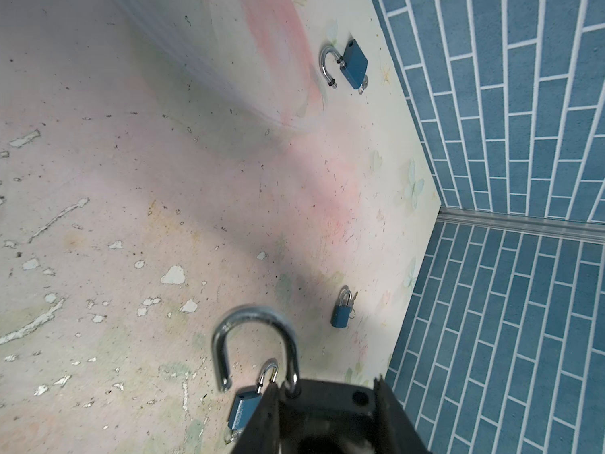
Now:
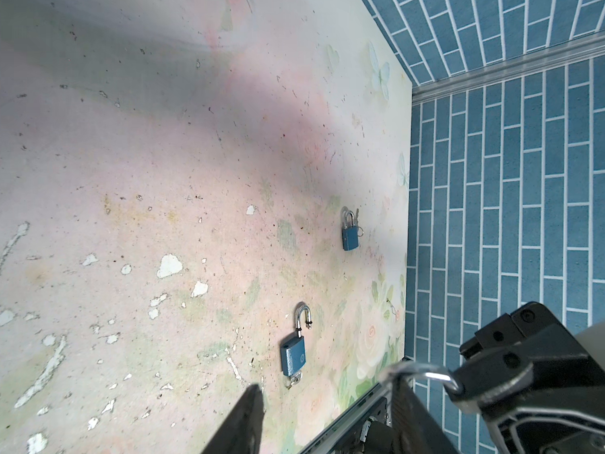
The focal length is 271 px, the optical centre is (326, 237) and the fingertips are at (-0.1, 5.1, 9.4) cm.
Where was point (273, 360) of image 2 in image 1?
[223, 405]
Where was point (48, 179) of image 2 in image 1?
[120, 173]
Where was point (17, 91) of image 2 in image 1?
[133, 109]
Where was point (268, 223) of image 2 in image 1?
[272, 273]
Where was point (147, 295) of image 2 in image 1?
[144, 293]
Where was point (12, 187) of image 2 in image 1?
[92, 170]
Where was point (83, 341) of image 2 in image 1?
[75, 310]
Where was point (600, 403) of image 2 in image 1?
out of view
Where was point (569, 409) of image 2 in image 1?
out of view
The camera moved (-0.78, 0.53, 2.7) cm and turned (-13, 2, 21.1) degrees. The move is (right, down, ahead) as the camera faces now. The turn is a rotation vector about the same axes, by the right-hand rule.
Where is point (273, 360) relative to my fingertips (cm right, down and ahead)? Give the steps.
Same point in image 1: (223, 405)
Lens distortion: small
With the camera's turn undone = (223, 405) rotated by (13, -2, -21.1) degrees = (275, 355)
Parallax in y = 355 - 360 = -5 px, too small to triangulate
Estimated depth: about 33.7 cm
Right of the camera: about -6.5 cm
Down from the camera: about 14.2 cm
Offset = (right, down, depth) - fingertips = (-6.5, 14.2, 33.7) - (-0.1, 5.1, 9.4) = (-6.4, 9.1, 24.3) cm
Between the fingers? no
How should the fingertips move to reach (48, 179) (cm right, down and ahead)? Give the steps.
Same point in image 1: (120, 173)
Lens distortion: small, but non-square pixels can throw off triangulation
Estimated depth: about 17.4 cm
Right of the camera = (x - centre x) * depth / focal length = (48 - 326) * 17.4 / 271 = -17.8 cm
Down from the camera = (y - centre y) * depth / focal length = (179 - 237) * 17.4 / 271 = -3.7 cm
Offset = (right, down, depth) - fingertips = (-17.8, -3.7, 17.4) - (-0.1, 5.1, 9.4) = (-17.7, -8.8, 8.0) cm
Between the fingers? no
